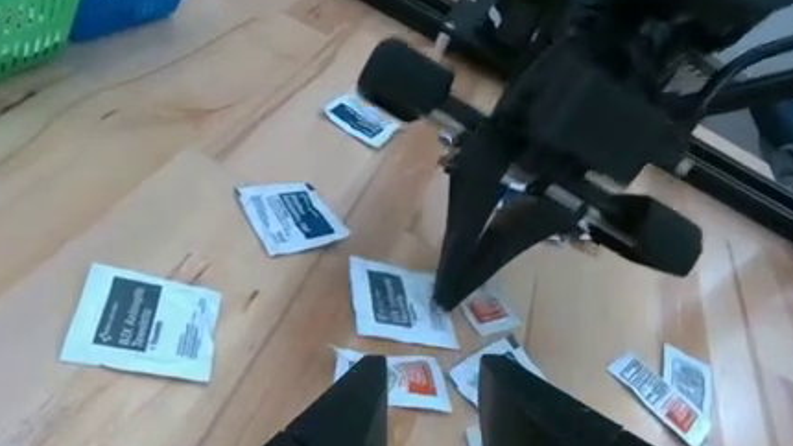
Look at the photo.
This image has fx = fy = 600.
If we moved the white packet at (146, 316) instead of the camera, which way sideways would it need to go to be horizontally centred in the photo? right
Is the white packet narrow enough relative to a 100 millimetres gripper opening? Yep
